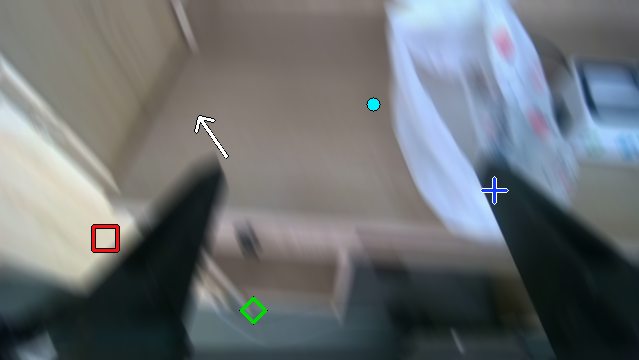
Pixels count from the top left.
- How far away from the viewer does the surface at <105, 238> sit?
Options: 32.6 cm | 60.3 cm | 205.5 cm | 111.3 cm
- 60.3 cm
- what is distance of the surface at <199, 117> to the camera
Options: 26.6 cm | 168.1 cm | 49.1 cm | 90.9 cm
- 49.1 cm
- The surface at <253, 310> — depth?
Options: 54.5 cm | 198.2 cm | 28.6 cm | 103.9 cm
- 103.9 cm
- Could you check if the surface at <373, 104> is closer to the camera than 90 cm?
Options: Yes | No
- Yes
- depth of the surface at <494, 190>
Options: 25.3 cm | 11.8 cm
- 11.8 cm
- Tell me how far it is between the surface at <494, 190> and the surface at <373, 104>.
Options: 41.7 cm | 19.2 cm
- 41.7 cm
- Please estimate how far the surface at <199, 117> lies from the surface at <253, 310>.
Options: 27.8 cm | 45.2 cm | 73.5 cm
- 73.5 cm
